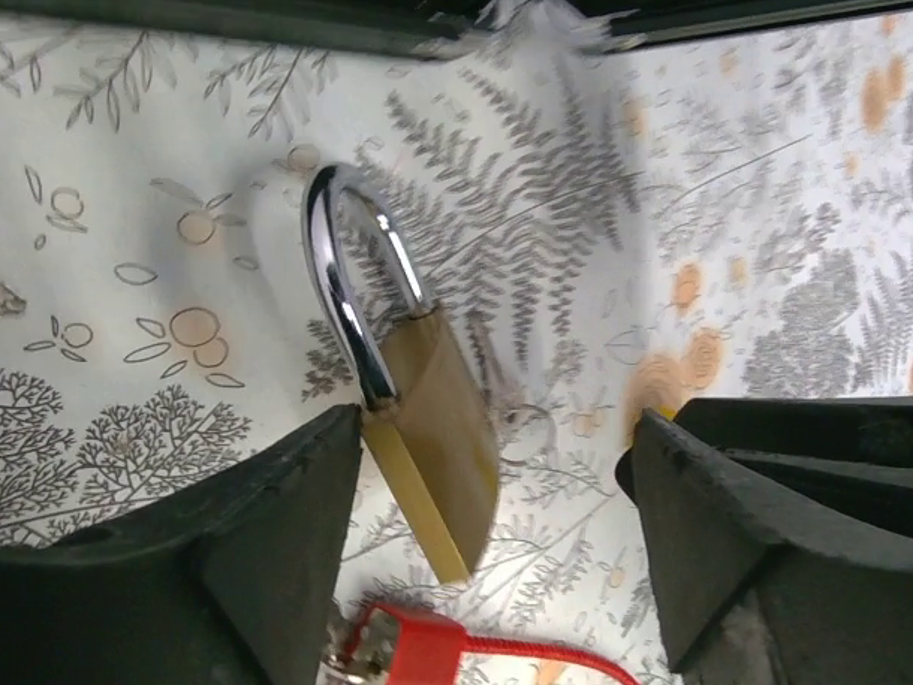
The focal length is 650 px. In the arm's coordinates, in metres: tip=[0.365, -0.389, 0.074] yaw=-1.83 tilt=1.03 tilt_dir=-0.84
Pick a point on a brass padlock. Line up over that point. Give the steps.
Brass padlock: pixel (430, 435)
Where the gripper would land: (444, 408)
Error right in the picture ≈ -0.009 m
Error up in the picture ≈ -0.004 m
Picture right, in the arm's axes = (cos(yaw), sin(yaw)) = (cos(-1.83), sin(-1.83)) = (-0.256, -0.967)
Picture up, in the arm's axes = (-sin(yaw), cos(yaw)) = (0.967, -0.256)
Move = error right * picture right + error up * picture up = -0.009 * (-0.256, -0.967) + (-0.004) * (0.967, -0.256) = (-0.002, 0.010) m
Goal = tip + move = (0.365, -0.389) + (-0.002, 0.010) = (0.363, -0.379) m
Distance to move = sqrt((-0.002)^2 + 0.010^2) = 0.010 m
Lined up already (within 0.02 m)? 0.010 < 0.02, so yes
